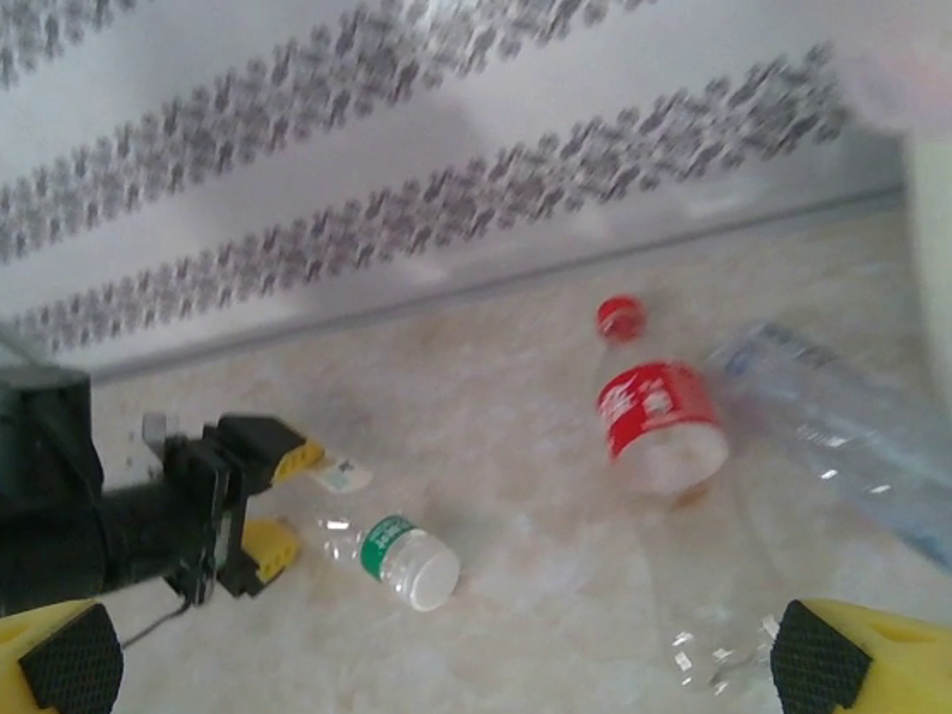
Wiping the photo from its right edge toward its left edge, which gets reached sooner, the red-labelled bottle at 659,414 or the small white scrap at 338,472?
the red-labelled bottle
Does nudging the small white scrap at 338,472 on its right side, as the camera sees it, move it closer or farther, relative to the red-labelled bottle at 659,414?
farther
